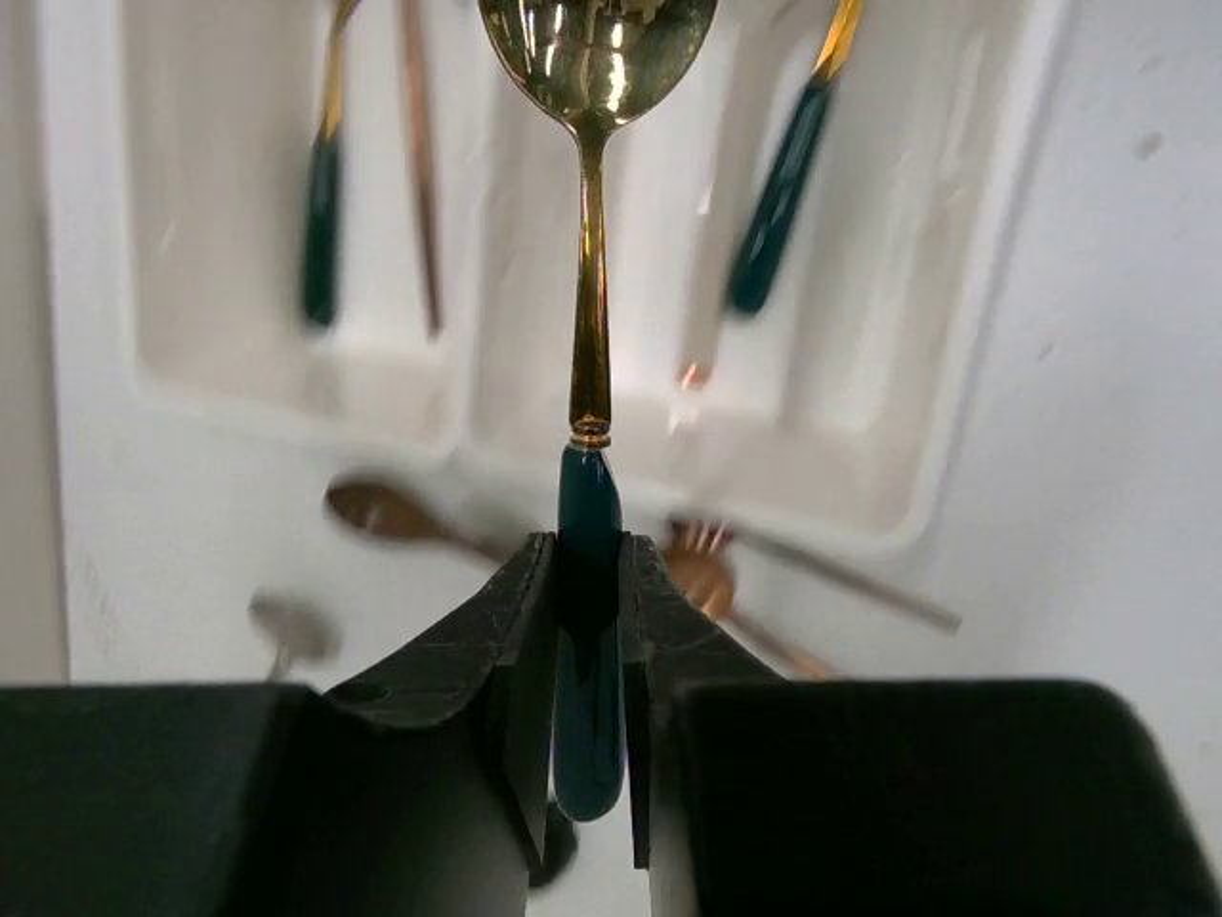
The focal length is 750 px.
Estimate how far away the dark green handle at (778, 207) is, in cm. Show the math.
Physical span ~ 8.5 cm
Edge pixels: (739, 313), (825, 82)
Span in the image = sqrt((825 - 739)**2 + (313 - 82)**2) = 246 px
Distance from the camera = focal length * physical span / span in the image = 750 * 8.5 / 246 = 25.9 cm
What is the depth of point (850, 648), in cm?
31.2
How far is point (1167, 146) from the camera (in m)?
0.240
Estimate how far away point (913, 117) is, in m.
0.257
